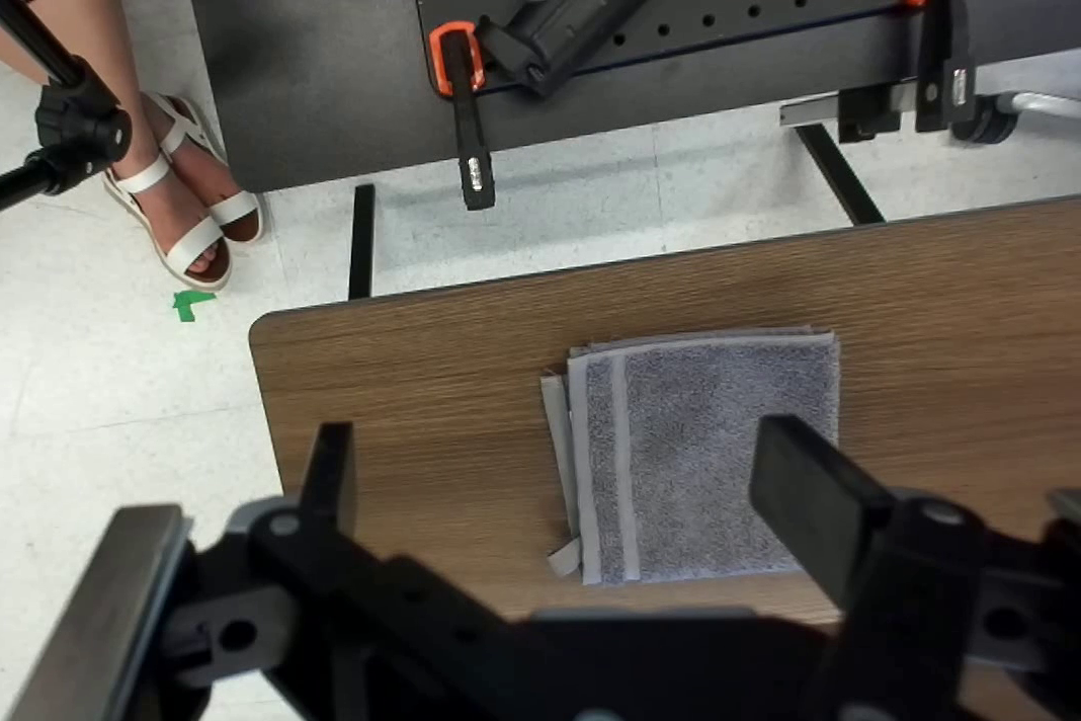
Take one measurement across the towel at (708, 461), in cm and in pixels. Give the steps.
True size ≈ 17.7 cm
Edge pixels: (698, 333), (717, 577)
Size in pixels = √((717 − 698)² + (577 − 333)²) = 245 px
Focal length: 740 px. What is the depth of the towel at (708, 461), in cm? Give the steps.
Distance from the camera = focal length × true size ÷ size in pixels = 740 × 17.7 ÷ 245 = 53.5 cm
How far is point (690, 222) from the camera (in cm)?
117.4
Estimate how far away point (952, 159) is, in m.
1.122
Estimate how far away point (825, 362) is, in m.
0.471
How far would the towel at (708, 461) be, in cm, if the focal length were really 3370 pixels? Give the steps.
Distance from the camera = focal length × true size ÷ size in pixels = 3370 × 17.7 ÷ 245 = 243.5 cm
